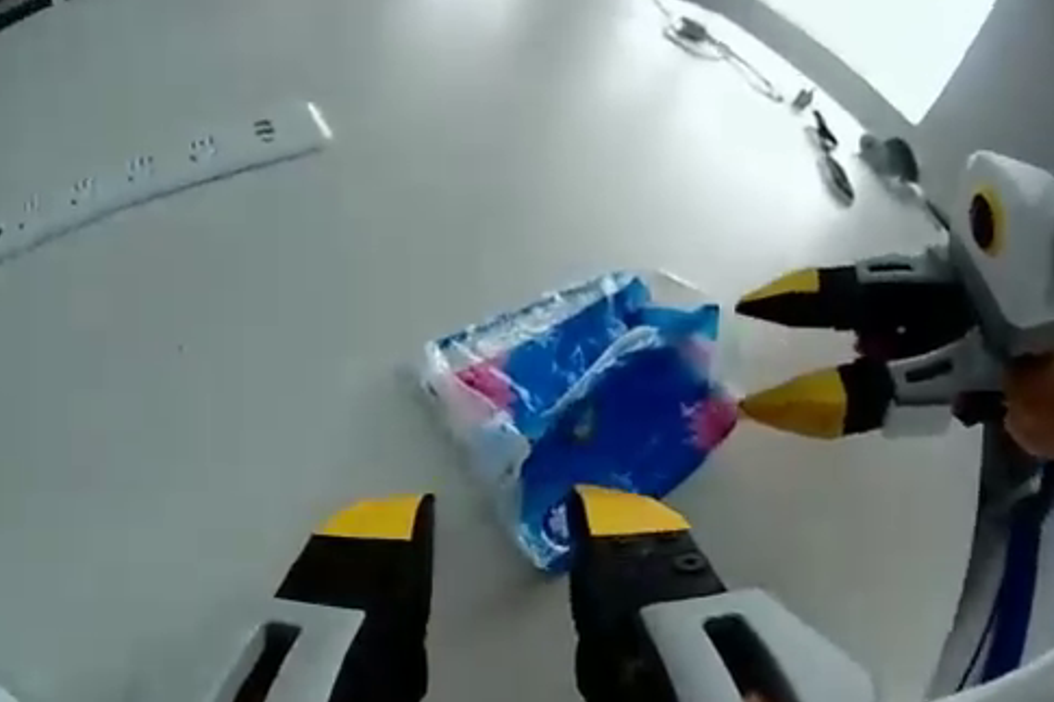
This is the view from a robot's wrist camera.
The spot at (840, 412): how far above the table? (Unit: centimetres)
It's 7.4 centimetres up.
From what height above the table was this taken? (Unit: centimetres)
The camera is at 17.3 centimetres.
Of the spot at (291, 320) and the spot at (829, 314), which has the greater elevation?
It's the spot at (829, 314).
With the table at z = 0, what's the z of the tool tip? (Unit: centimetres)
I'd estimate 4.7 centimetres.
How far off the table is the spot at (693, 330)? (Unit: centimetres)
It's 3.2 centimetres up.
